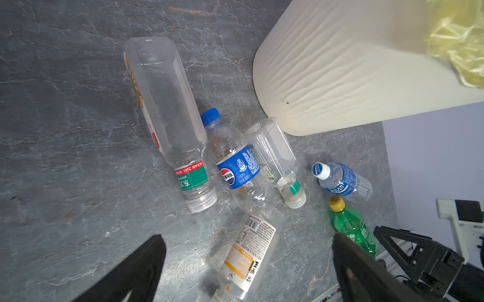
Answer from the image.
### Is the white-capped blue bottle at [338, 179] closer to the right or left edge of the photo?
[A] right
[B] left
A

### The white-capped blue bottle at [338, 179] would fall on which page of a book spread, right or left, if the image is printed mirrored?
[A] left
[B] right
A

